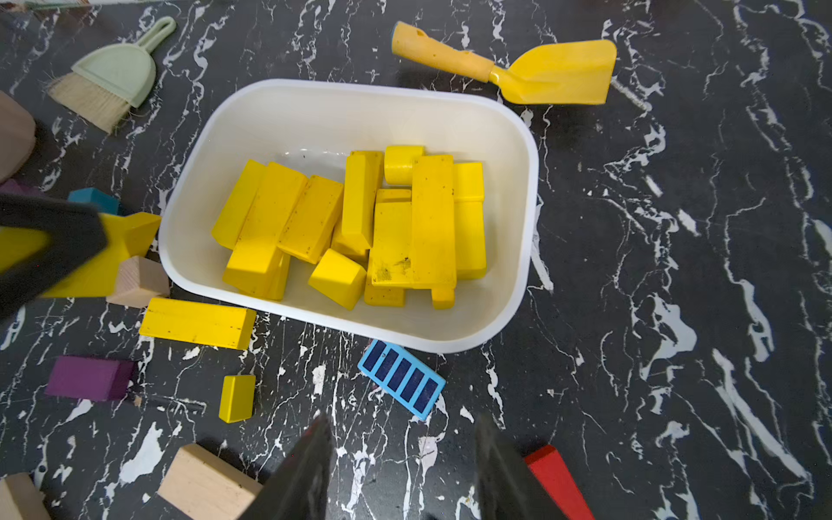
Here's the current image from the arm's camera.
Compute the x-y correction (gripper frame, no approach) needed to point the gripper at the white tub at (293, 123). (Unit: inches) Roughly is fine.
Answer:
Left: 4 inches; up: 3 inches.
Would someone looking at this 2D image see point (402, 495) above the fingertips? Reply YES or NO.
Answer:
NO.
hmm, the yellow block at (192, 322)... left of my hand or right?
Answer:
Left.
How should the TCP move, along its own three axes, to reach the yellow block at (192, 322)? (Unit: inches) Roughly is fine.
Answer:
Left: 7 inches; down: 2 inches; forward: 5 inches.
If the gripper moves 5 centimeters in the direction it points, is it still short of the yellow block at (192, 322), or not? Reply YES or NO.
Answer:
YES.
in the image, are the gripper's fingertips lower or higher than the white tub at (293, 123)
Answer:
Lower.
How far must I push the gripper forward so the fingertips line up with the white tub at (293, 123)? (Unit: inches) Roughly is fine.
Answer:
8 inches.
